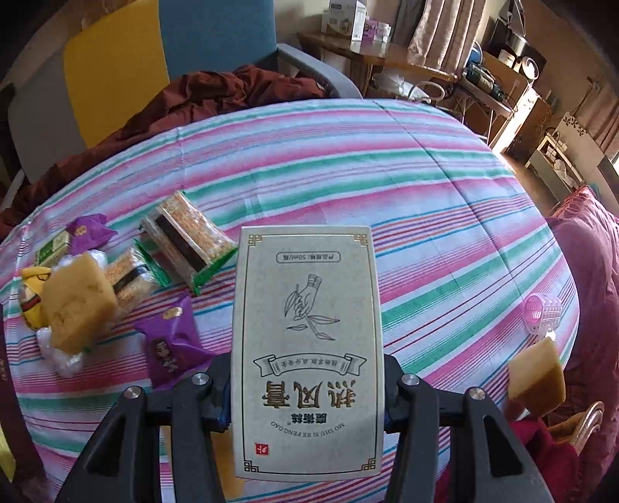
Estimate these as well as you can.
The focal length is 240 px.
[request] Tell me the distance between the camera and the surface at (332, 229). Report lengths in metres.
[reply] Approximately 0.091 m
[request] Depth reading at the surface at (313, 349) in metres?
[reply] Approximately 0.074 m
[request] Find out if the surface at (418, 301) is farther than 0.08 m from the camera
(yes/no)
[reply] Yes
